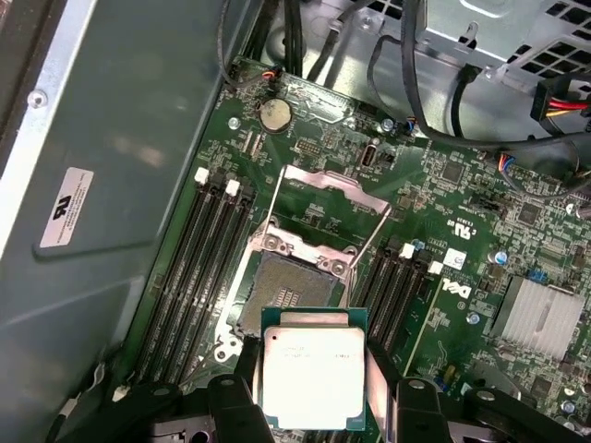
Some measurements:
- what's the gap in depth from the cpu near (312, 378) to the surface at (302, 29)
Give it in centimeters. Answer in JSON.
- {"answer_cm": 10.9}
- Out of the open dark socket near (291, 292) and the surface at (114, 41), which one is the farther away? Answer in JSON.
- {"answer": "open dark socket near (291, 292)"}
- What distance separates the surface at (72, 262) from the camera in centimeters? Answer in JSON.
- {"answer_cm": 15.0}
